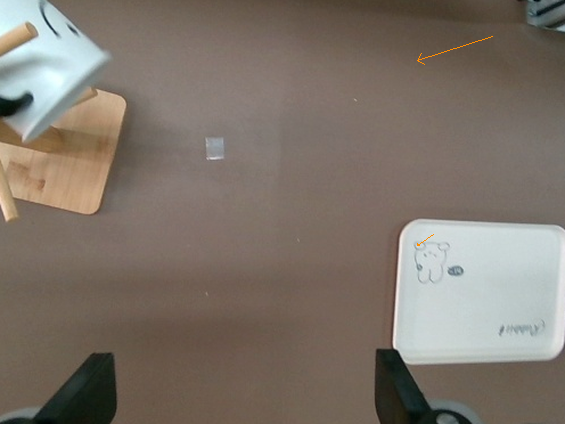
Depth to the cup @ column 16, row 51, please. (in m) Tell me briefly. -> 0.272 metres, roughly.
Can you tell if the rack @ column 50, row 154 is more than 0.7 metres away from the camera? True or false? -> False
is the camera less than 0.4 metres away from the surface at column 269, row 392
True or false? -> False
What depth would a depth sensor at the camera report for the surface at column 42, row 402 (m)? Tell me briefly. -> Its depth is about 0.571 metres.
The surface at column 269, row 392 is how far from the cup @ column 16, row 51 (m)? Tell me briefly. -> I get 0.533 metres.
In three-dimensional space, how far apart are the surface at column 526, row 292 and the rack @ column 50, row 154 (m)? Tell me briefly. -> approx 0.741 metres
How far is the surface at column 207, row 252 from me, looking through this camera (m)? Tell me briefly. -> It's roughly 0.608 metres from the lens.
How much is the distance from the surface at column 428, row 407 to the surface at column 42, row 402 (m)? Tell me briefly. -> The distance is about 0.602 metres.
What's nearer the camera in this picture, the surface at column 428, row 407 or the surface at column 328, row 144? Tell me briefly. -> The surface at column 428, row 407, it seems.
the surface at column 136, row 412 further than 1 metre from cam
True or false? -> False
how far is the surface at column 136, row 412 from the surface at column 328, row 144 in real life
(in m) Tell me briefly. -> Looks like 0.453 metres.
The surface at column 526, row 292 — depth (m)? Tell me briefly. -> Approximately 0.723 metres.
